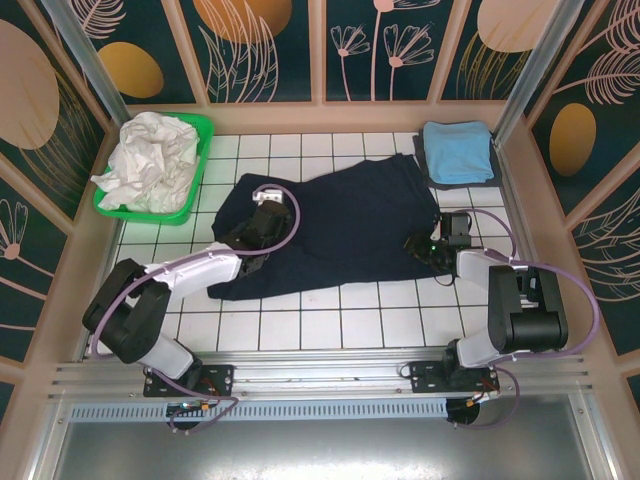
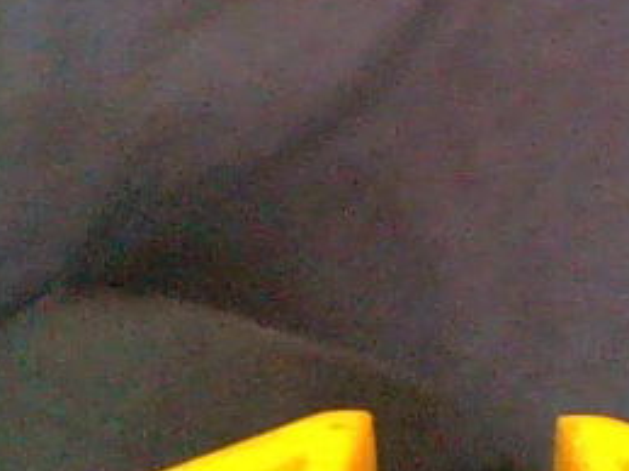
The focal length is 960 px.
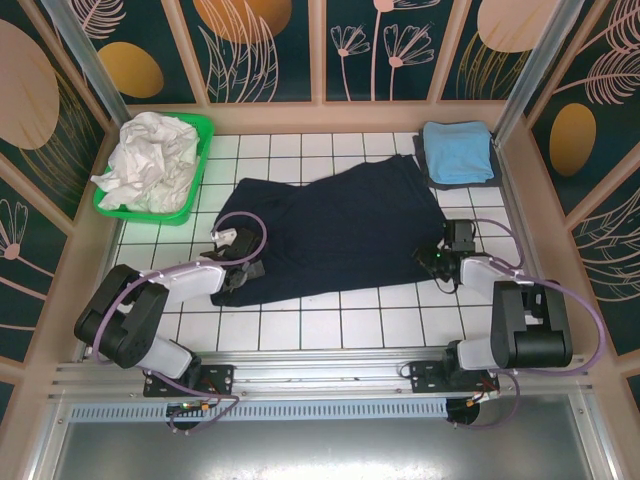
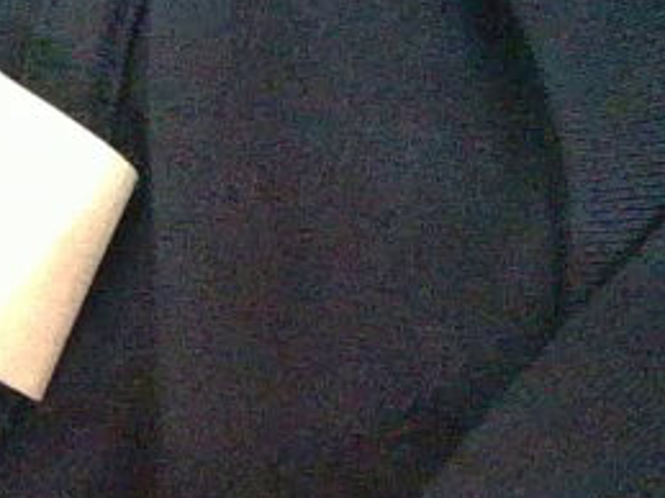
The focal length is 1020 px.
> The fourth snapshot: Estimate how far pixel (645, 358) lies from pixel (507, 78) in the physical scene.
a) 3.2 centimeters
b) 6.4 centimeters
a
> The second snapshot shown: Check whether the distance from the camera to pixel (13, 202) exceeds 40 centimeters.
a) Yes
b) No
b
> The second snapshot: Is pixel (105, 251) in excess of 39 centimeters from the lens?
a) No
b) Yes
a
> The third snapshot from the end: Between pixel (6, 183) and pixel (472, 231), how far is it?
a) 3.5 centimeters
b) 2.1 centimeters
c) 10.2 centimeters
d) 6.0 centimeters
c
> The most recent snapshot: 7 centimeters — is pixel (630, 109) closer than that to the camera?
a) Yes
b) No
b
